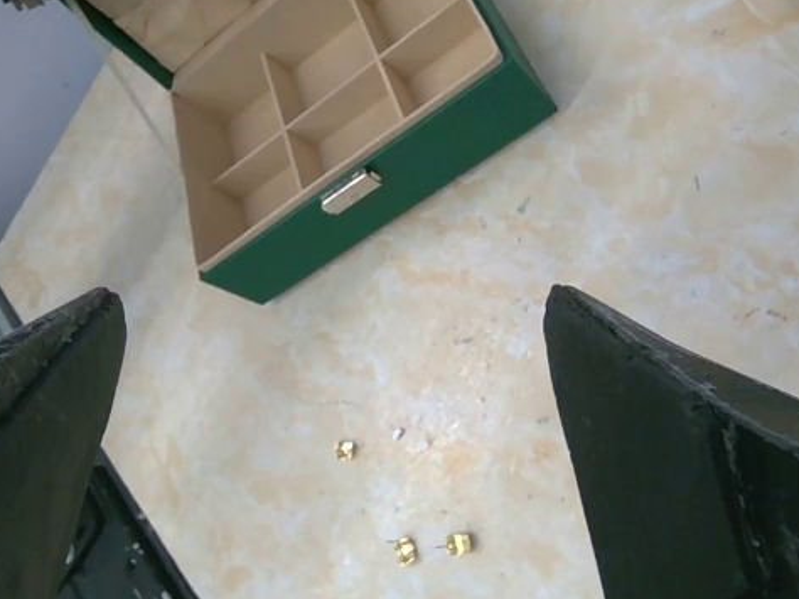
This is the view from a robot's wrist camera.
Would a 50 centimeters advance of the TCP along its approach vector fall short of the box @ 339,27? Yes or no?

no

